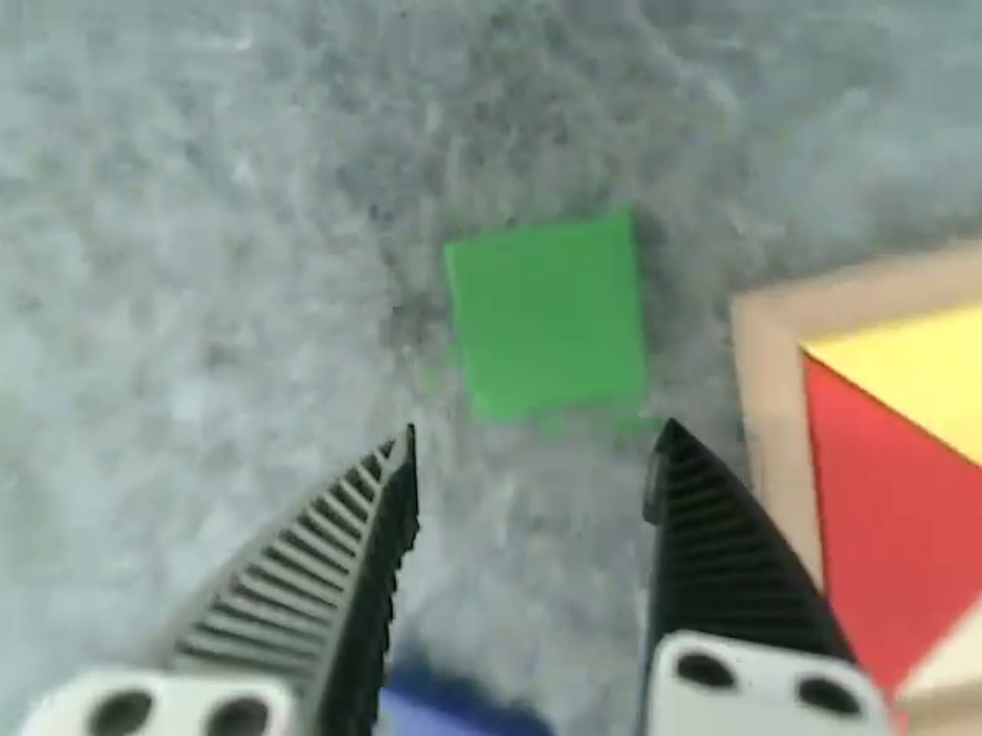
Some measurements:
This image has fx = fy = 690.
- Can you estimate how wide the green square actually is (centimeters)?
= 3.5
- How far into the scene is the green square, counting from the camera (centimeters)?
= 13.0
